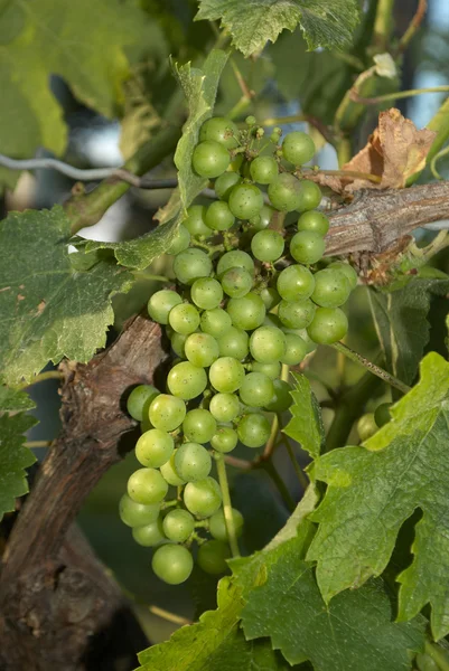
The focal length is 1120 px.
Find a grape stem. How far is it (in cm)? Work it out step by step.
Position in the image: (226, 504)
Edge pixels: (218, 453), (235, 556)
Size in the image = sqrt((235 - 218)**2 + (556 - 453)**2) = 104 px
True size ~ 3.8 cm
Distance = focal length * true size / size in the image = 1120 * 3.8 / 104 = 40.9 cm
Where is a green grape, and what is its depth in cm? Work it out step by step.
Position in the image: (172, 564)
Edge pixels: (155, 553), (189, 574)
Size in the image = sqrt((189 - 155)**2 + (574 - 553)**2) = 40 px
True size ~ 1.5 cm
Distance = focal length * true size / size in the image = 1120 * 1.5 / 40 = 42.0 cm
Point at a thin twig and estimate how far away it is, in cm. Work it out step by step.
Position in the image: (371, 367)
Edge pixels: (334, 342), (409, 390)
Size in the image = sqrt((409 - 334)**2 + (390 - 342)**2) = 89 px
True size ~ 3.3 cm
Distance = focal length * true size / size in the image = 1120 * 3.3 / 89 = 41.5 cm
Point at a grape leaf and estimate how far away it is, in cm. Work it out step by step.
Position in the image: (186, 177)
Edge pixels: (139, 268), (220, 52)
Size in the image = sqrt((220 - 139)**2 + (268 - 52)**2) = 231 px
True size ~ 7.9 cm
Distance = focal length * true size / size in the image = 1120 * 7.9 / 231 = 38.3 cm
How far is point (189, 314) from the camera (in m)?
0.38
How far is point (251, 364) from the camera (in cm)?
40.2
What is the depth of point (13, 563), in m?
0.49
